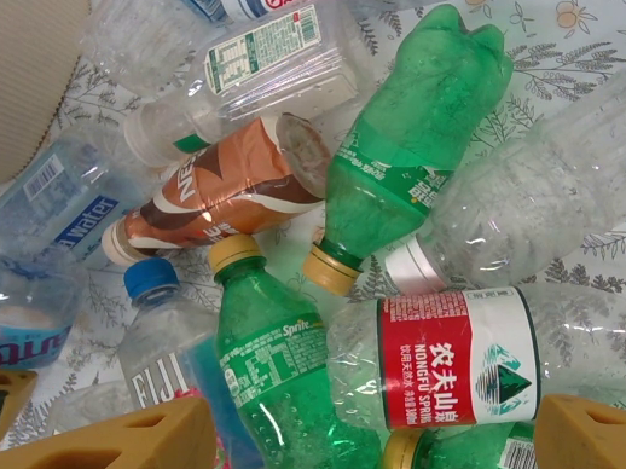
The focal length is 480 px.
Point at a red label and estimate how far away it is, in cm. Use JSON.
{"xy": [425, 335], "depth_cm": 20.3}
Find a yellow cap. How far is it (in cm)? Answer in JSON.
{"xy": [335, 277], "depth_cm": 25.4}
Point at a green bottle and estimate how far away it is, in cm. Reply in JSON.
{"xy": [404, 145], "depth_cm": 23.6}
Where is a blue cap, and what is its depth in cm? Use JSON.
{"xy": [155, 272], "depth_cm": 29.6}
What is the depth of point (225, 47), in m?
0.276
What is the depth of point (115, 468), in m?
0.065
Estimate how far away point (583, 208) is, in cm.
20.8
